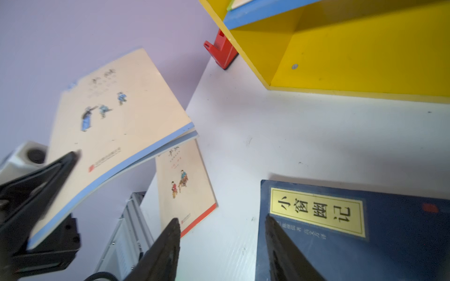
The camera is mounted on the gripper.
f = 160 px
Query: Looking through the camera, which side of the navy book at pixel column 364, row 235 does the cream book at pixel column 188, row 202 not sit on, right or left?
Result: Right.
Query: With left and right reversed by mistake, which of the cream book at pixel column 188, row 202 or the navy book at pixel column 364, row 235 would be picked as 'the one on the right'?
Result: The cream book.
